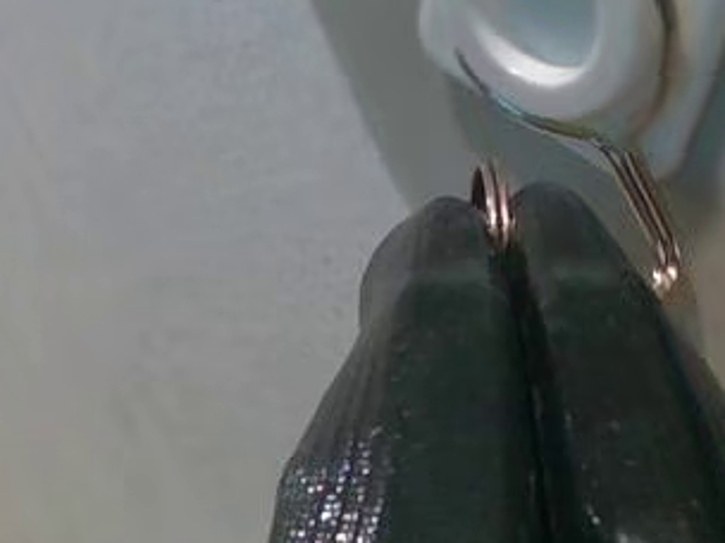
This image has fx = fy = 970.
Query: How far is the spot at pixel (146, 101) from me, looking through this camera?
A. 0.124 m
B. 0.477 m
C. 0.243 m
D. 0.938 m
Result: C
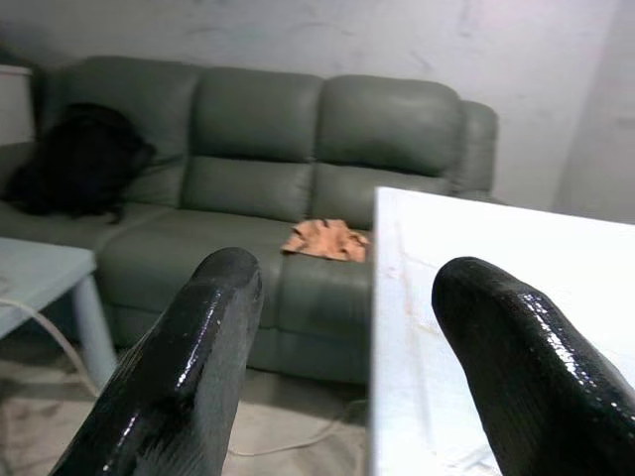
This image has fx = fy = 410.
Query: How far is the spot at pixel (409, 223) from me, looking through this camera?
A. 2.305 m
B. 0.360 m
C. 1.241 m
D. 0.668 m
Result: D
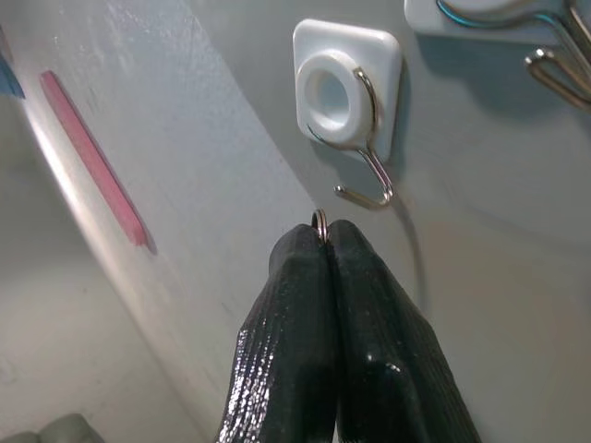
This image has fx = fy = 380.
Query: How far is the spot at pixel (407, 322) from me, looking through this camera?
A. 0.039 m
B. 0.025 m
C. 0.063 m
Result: C
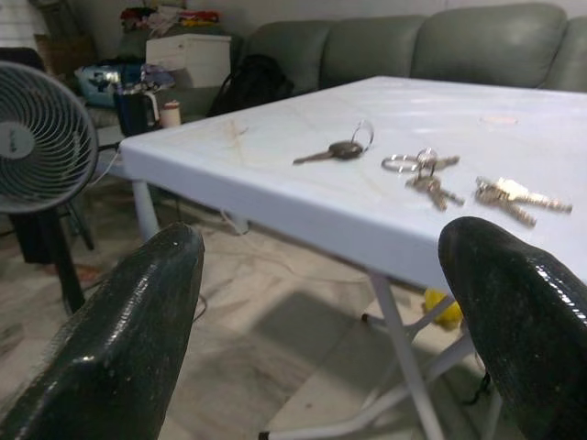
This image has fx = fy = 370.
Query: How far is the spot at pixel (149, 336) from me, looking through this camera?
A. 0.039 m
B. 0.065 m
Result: B
